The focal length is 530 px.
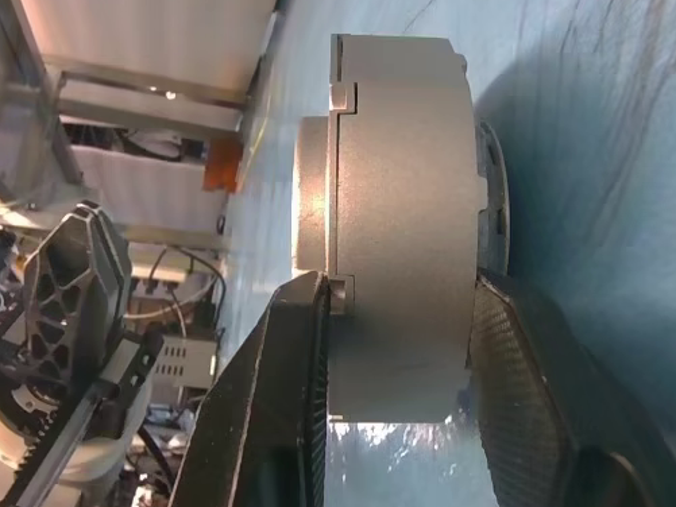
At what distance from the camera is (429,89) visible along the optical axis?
0.320ft

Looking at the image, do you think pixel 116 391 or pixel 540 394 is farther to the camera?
pixel 116 391

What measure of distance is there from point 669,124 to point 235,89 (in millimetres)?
991

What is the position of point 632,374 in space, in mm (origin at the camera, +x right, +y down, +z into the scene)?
(48, 20, 88)

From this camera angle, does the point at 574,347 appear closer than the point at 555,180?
Yes

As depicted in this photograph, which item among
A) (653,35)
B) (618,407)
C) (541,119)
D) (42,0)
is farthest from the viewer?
(42,0)

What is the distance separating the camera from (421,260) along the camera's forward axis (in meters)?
0.089

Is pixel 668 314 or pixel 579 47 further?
pixel 579 47

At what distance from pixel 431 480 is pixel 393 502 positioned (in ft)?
0.084

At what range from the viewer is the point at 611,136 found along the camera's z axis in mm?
98

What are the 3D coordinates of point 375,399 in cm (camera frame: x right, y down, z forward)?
(0.7, 2.8, 10.2)

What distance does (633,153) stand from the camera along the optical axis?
0.093m

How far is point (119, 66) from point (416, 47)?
999mm

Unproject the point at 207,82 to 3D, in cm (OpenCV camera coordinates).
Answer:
(-24.8, -32.3, 98.7)

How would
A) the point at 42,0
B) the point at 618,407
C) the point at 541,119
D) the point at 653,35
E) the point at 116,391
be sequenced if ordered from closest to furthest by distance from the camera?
the point at 618,407, the point at 653,35, the point at 541,119, the point at 116,391, the point at 42,0

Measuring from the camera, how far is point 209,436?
0.212 ft

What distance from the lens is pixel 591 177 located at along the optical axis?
10.1cm

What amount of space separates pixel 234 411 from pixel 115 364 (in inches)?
7.00

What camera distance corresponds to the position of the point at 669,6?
0.292 ft

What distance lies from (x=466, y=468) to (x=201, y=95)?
100.2 centimetres

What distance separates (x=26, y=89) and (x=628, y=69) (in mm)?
1008

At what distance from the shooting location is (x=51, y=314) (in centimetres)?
20.1

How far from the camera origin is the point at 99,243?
20.5 cm
